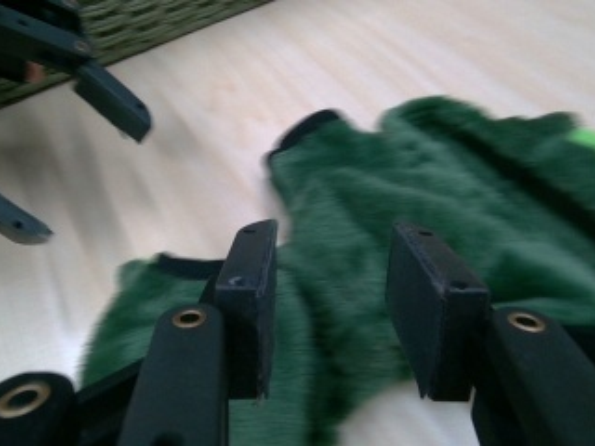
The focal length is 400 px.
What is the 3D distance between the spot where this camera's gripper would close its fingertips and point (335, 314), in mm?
50

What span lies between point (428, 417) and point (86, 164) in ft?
0.763

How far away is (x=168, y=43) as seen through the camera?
1.018ft

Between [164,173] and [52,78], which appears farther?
[52,78]

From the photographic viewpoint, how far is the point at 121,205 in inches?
8.98

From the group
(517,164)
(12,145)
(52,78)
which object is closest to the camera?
(517,164)

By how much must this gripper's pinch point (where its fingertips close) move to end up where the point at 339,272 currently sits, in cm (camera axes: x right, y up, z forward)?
(0.9, -1.1, 5.2)

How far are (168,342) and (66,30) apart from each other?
19.7cm

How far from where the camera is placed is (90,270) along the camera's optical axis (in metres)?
0.207

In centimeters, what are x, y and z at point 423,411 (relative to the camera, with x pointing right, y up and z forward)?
(5.0, -7.5, 16.1)

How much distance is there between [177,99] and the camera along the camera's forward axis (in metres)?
0.274

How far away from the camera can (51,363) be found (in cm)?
18.2

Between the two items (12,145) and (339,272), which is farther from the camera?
(12,145)

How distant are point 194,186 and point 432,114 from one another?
136mm

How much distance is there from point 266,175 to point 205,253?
0.056 meters

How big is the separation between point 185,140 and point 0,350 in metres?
0.147

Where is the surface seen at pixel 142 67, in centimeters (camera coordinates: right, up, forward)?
(-11.5, 11.5, 29.6)

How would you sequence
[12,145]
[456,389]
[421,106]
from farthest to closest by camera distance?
1. [12,145]
2. [421,106]
3. [456,389]

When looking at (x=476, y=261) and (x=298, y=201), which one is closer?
(x=476, y=261)

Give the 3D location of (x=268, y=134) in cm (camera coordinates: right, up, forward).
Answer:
(-1.8, 5.4, 24.8)

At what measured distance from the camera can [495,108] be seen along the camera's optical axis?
0.245m

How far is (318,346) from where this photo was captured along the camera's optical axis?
0.153m

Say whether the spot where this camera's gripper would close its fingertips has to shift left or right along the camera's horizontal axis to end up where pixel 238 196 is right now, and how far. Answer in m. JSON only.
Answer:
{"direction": "left", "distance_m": 0.040}

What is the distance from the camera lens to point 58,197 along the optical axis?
235mm

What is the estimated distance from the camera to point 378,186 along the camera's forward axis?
17.9 cm

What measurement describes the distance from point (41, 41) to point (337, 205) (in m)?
0.149

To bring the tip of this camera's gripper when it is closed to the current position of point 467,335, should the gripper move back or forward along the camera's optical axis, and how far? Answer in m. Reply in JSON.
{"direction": "back", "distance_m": 0.042}
